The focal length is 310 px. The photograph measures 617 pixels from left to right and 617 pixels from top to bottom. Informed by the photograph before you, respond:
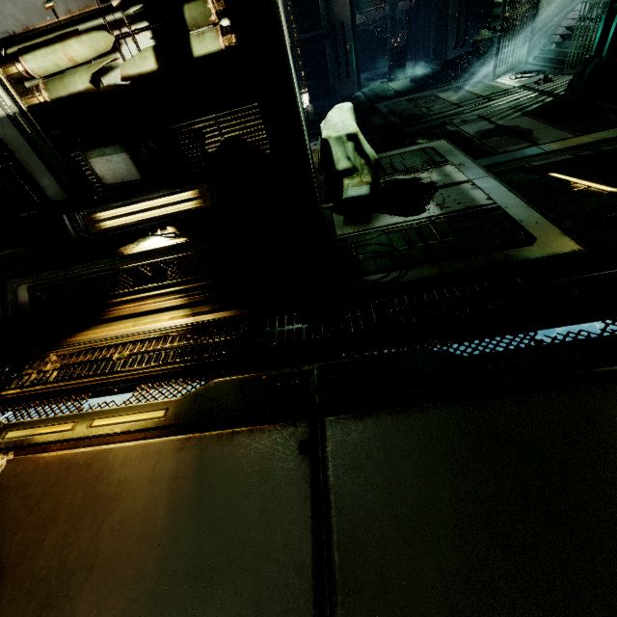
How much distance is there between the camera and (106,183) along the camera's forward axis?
3879mm

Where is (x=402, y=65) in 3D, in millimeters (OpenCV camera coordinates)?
(4178, -10819, 13711)

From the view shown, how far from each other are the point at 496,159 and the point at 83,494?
7247 millimetres

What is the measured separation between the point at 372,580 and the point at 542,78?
488 inches

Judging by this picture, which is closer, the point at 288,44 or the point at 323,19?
the point at 288,44

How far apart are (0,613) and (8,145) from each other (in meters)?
5.42

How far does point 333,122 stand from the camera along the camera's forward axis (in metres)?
3.83

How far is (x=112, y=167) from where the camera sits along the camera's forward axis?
3691mm

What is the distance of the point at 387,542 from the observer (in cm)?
147

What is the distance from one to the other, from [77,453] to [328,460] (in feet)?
5.98

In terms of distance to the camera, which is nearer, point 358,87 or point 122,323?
point 122,323

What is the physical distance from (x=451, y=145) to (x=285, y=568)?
5658 mm

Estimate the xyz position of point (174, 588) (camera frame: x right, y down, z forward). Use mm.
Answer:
(-656, 1376, 1516)

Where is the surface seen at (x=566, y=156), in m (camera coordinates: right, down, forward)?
(4.11, -2.42, 4.91)

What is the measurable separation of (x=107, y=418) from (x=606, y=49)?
11.4 meters

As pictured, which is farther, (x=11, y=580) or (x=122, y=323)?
(x=122, y=323)

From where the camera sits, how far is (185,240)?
3.38 metres

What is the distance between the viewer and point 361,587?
1372 mm

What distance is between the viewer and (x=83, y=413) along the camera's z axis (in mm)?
2416

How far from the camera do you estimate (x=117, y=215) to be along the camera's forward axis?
12.8 feet

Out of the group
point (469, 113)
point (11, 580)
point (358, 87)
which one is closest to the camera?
point (11, 580)

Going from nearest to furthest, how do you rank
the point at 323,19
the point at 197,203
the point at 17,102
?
the point at 197,203, the point at 17,102, the point at 323,19

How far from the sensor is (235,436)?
6.69 ft
